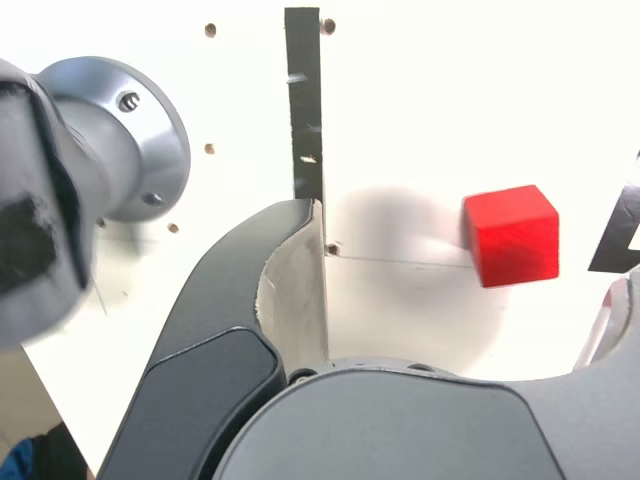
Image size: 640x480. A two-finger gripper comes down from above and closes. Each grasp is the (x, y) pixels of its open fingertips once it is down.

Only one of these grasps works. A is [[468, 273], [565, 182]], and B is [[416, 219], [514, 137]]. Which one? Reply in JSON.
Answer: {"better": "A", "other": "slips"}

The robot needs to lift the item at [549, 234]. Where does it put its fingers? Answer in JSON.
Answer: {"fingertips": [[448, 237], [564, 216]]}

